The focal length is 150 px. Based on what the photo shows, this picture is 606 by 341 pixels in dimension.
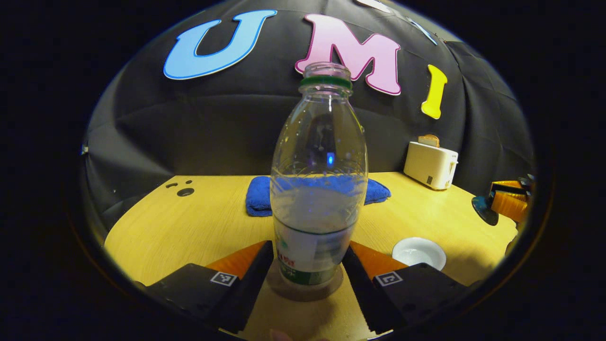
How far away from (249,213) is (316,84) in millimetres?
265

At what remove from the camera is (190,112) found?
0.278 m

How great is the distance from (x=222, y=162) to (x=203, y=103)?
0.198 metres

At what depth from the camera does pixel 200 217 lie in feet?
0.786

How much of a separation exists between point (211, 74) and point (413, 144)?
27.59 inches

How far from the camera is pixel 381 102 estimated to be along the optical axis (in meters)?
0.363

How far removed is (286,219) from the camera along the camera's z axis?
8.5 cm

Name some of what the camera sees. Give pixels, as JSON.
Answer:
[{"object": "water bottle", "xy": [318, 189]}]

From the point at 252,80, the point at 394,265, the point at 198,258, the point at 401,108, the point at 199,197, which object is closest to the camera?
the point at 394,265

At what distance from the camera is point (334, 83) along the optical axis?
2.73 inches

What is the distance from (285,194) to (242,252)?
86mm

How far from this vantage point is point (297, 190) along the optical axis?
0.079 m

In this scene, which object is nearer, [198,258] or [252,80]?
[198,258]

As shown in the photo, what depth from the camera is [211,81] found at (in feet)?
0.807

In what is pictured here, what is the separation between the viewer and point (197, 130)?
31.3cm

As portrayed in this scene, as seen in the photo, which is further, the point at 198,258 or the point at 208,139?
the point at 208,139

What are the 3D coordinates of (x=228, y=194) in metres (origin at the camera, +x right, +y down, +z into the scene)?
(-0.181, 0.060, 0.335)

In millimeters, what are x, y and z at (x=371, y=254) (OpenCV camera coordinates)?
(60, 81, 105)
